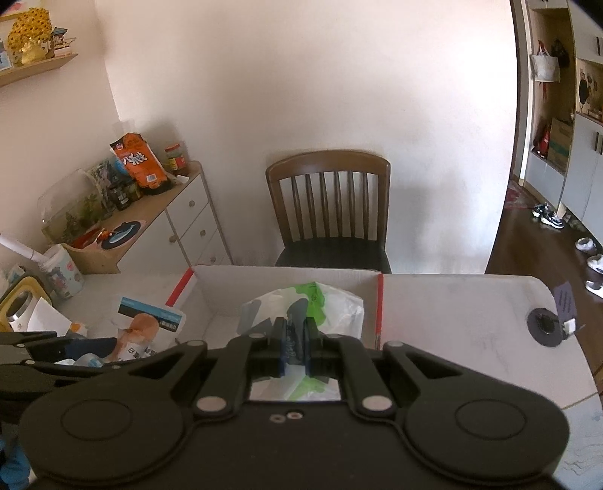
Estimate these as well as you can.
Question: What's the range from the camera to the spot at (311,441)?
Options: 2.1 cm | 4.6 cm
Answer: 4.6 cm

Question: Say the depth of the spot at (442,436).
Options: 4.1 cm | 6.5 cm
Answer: 4.1 cm

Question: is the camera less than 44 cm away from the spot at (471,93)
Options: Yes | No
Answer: No

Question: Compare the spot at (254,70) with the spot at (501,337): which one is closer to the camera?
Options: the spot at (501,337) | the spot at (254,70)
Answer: the spot at (501,337)

